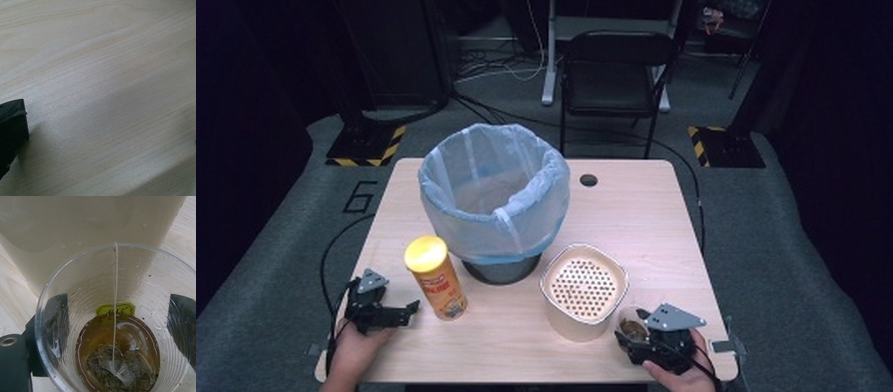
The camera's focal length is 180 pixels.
Question: Measure how far the spot at pixel (184, 223) and the spot at pixel (36, 246) are from each other. Measure in inches.
Answer: approximately 9 inches

Question: What is the distance between the camera and the spot at pixel (36, 246)? Measure in inches.
Answer: approximately 4 inches

Question: Please determine whether the spot at pixel (181, 250) is closer to the camera than the spot at pixel (162, 231). (yes/no)
Answer: no

Question: How long would a straight line from the spot at pixel (162, 231) to the spot at pixel (16, 330) be? Measure in inches.
Answer: approximately 6 inches

Question: The spot at pixel (184, 223) and the spot at pixel (16, 330): which one is nearer to the camera?
Answer: the spot at pixel (16, 330)

Question: From the camera, how far is the spot at pixel (178, 245)? Measure in inches.
Answer: approximately 9 inches

Question: Is it more than 10 inches from the camera to the spot at pixel (30, 302)? (yes/no)
Answer: no

